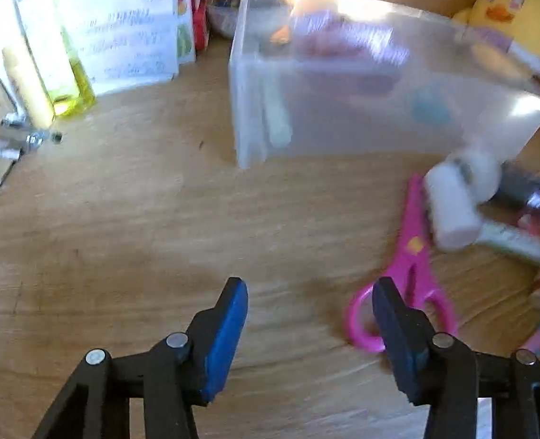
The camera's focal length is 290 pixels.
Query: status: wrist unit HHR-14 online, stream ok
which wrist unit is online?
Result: HHR-14
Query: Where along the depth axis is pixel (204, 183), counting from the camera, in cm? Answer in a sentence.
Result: Measured from the camera, pixel (204, 183) is 18.2 cm away.
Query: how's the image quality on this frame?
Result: It's a bit soft and blurry, but bright enough to make things out.
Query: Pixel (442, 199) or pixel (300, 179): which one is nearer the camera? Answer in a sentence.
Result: Looking at pixel (442, 199) and pixel (300, 179), the camera sits closer to pixel (442, 199).
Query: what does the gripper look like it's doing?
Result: reaching to pick up scissors
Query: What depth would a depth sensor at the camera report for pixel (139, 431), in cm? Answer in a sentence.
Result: The camera sees pixel (139, 431) at a depth of 10.2 cm.
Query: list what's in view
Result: gripper fingers, scissors, clear plastic bin, wooden table, assorted small items
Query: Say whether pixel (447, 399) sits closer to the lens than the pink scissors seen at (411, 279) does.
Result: yes
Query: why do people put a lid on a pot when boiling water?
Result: It traps heat so the water boils faster.
